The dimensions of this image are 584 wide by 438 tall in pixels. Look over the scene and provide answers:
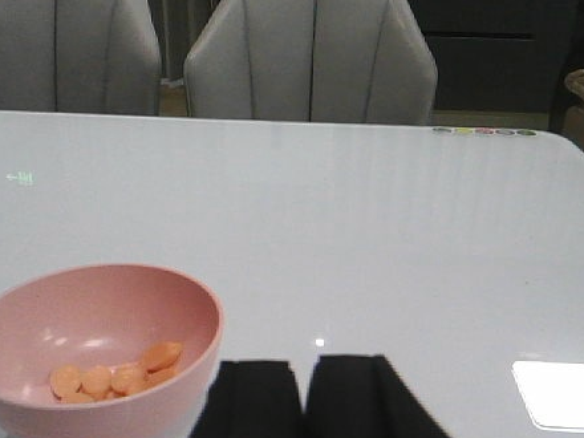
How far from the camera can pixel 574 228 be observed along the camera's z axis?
0.630 m

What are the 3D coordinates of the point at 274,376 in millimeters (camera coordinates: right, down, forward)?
(-3, 27, 110)

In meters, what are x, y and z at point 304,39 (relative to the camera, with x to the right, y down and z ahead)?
(0.025, -0.362, 1.323)

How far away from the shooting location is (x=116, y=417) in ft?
0.977

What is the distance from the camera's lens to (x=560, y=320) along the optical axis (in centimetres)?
48.3

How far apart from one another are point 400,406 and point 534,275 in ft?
1.584

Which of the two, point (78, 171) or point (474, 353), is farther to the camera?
point (78, 171)

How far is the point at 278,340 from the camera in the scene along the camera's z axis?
44.3cm

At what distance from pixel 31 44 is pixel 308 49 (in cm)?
56.9

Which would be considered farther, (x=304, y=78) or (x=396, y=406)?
(x=304, y=78)

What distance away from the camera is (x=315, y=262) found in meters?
0.548

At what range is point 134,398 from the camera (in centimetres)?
29.6

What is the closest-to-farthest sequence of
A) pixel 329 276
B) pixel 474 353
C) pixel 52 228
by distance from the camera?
1. pixel 474 353
2. pixel 329 276
3. pixel 52 228

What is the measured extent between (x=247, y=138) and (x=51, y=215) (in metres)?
0.301

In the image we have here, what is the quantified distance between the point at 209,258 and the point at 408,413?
0.460 meters

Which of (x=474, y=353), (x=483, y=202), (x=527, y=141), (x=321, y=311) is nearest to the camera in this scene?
(x=474, y=353)

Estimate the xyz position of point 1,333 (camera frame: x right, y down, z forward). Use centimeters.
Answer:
(-16.3, 6.5, 36.9)

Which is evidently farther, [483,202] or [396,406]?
[483,202]

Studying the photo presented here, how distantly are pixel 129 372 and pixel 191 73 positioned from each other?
3.035 feet

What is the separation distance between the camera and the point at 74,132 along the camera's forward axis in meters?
0.836

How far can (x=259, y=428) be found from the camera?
0.307 feet

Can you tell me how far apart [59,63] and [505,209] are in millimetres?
1043

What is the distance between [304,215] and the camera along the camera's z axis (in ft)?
2.068
